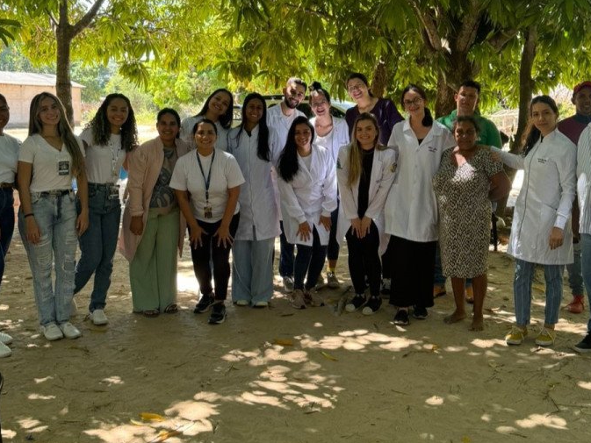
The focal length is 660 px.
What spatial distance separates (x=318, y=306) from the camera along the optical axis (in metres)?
5.58

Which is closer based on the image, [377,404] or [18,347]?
[377,404]

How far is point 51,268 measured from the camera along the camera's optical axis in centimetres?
476

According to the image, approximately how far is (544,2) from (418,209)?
1.81 m

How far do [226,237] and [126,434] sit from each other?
202 centimetres

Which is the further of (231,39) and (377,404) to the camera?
(231,39)

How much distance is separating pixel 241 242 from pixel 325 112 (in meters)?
1.34

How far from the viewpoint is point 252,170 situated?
17.7 ft

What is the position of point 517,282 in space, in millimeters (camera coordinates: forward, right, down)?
(4609, 1582, 438)

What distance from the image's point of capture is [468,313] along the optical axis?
5.34m

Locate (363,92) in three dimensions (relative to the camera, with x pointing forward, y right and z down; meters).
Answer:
(5.59, 0.58, -1.11)

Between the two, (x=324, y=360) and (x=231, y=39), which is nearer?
(x=324, y=360)

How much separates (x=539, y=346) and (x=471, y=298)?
3.60ft

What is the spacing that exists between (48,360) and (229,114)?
2.30 meters

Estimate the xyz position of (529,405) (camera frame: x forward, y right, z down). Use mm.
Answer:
(3666, 1320, 1038)

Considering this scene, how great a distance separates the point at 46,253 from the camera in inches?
185

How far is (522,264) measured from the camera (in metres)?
4.56

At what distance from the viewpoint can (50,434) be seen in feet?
11.3

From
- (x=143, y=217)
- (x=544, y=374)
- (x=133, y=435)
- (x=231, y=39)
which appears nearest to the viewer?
(x=133, y=435)

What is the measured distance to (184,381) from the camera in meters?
4.10

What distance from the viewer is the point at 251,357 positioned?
14.8ft

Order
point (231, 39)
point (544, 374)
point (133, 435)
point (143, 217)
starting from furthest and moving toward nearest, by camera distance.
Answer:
point (231, 39), point (143, 217), point (544, 374), point (133, 435)

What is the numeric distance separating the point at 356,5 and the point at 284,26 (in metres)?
0.82
